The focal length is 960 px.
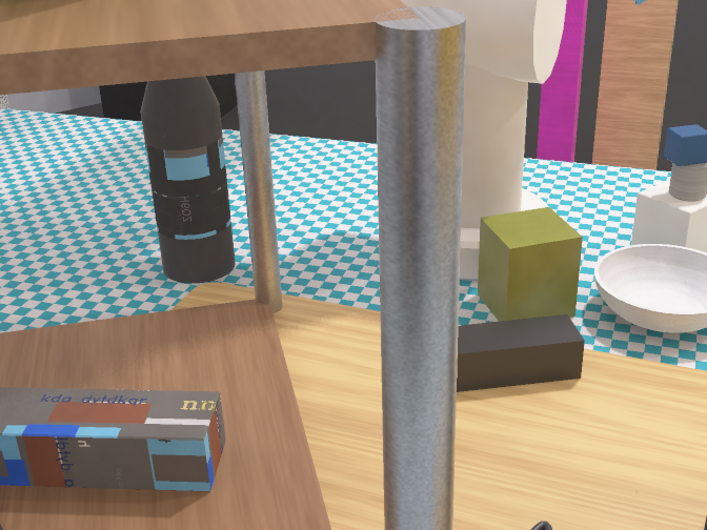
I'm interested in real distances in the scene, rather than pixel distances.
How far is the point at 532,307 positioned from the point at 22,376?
36.0 cm

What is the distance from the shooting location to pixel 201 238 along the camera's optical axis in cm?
75.7

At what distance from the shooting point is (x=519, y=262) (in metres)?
0.676

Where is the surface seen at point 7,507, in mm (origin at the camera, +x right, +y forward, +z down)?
(-193, 535, 135)

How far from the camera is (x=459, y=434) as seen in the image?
1.945 ft

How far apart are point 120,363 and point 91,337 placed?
0.147 ft

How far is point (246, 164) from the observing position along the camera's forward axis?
67.0 cm

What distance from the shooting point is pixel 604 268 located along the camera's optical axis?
0.725 metres

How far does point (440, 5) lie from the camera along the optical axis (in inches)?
26.98

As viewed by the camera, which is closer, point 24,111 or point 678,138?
point 678,138

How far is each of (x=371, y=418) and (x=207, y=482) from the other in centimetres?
12.1

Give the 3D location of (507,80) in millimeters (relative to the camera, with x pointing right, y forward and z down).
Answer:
(114, 713, -137)

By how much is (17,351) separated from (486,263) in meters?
0.344

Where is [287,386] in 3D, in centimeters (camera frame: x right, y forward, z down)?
(-4.3, 62.8, 8.0)

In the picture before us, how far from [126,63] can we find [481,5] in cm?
50.7

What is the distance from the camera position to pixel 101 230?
0.865 m

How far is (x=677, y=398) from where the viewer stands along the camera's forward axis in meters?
0.619

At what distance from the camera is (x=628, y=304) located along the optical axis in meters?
0.667

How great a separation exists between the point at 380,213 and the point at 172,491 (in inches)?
14.02
